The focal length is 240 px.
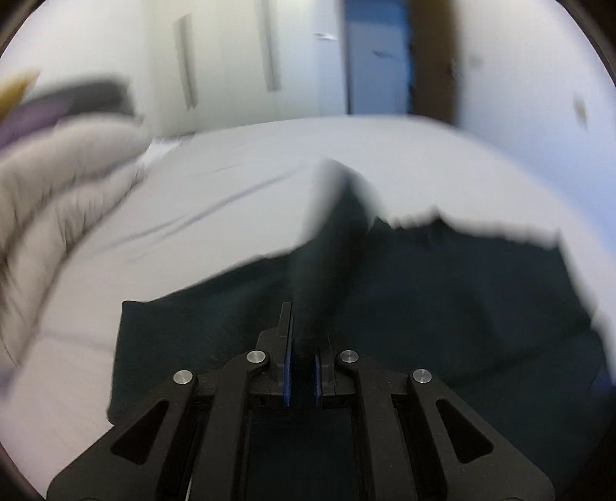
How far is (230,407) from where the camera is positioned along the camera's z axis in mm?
56

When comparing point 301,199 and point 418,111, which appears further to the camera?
point 418,111

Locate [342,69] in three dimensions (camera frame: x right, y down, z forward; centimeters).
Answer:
(46.7, -215.4, 219.1)

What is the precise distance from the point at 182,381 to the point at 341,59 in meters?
3.134

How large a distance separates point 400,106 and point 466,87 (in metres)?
1.830

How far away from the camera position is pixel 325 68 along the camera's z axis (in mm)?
2144

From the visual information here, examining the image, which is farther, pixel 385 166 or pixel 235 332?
pixel 385 166

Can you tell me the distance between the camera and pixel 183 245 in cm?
34.6

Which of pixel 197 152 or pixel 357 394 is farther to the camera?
pixel 197 152

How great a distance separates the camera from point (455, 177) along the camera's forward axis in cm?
47.8

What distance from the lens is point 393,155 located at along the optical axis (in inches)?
23.77

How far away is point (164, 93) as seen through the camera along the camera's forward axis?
1783 millimetres

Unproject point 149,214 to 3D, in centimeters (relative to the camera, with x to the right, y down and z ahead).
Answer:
(-34.5, -8.0, 45.0)

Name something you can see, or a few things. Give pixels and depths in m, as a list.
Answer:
- plain white bed sheet [239,181]: 0.524 m

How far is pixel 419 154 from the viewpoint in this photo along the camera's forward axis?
612 millimetres

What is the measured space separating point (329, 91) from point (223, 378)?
2.940m

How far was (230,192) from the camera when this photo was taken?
1.585 feet

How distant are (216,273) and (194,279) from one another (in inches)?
1.30
